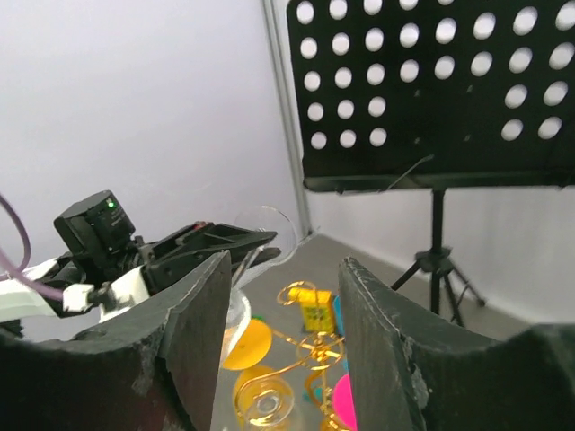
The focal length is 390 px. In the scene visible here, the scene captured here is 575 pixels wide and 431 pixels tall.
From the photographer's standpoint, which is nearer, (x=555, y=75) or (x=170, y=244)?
(x=170, y=244)

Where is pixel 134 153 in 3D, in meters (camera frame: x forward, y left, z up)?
(0.883, 0.349, 0.142)

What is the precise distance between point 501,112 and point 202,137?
0.70 metres

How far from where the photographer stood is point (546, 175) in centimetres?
50.7

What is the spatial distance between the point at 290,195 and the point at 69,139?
65.5 cm

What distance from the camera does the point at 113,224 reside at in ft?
1.35

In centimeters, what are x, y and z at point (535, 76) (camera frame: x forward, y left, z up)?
(46.7, -30.2, 16.9)

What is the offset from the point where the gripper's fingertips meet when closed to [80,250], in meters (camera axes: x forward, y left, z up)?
(0.278, 0.226, -0.022)

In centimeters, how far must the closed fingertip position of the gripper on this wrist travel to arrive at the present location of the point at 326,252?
104.6

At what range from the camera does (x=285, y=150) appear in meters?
1.18

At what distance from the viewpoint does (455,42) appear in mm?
473

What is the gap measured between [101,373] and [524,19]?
0.55 m

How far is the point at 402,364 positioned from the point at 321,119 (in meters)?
0.52

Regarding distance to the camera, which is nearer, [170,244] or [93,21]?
[170,244]

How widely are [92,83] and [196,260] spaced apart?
601 mm

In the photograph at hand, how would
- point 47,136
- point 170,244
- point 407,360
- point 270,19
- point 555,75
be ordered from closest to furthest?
point 407,360, point 170,244, point 555,75, point 47,136, point 270,19

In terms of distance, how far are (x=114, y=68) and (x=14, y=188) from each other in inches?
12.17

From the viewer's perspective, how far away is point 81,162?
0.81 m

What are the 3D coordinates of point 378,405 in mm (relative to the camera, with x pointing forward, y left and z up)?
(82, -19, -41)

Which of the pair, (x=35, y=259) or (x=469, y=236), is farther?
(x=469, y=236)

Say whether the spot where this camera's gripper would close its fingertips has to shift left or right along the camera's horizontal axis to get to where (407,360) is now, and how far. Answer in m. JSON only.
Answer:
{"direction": "right", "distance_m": 0.022}

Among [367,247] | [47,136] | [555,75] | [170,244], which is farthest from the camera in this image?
[367,247]

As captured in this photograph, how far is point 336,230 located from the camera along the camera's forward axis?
1.24 meters

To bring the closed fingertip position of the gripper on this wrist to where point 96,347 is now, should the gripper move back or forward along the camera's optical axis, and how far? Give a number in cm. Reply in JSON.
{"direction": "back", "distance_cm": 9.1}

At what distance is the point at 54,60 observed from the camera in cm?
73.4

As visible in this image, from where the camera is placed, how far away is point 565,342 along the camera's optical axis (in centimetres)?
3.3

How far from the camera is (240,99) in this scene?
1.03 meters
